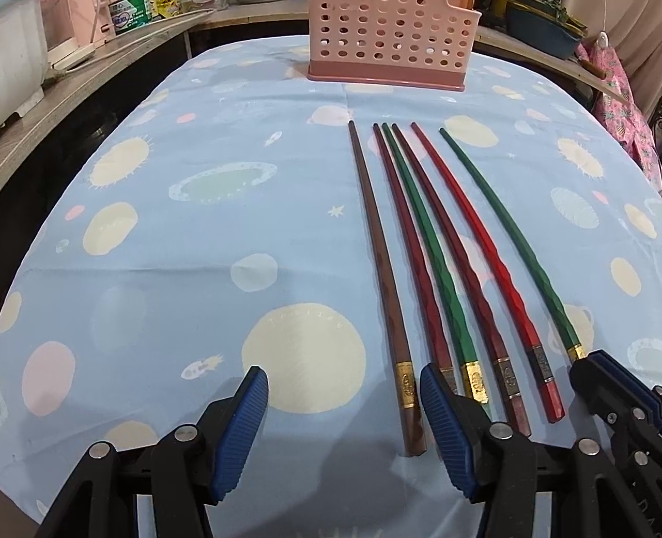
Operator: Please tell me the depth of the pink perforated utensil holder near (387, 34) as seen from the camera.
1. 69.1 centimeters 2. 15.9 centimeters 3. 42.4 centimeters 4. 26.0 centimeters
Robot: 4
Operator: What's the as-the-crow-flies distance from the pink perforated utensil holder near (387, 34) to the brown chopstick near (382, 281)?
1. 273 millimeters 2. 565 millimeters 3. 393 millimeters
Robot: 1
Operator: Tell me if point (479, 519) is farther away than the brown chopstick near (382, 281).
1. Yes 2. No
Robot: 2
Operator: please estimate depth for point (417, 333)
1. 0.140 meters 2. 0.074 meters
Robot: 1
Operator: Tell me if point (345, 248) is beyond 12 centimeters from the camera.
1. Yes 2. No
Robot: 1
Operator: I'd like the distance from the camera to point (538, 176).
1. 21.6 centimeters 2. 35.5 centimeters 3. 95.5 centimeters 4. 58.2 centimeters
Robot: 1
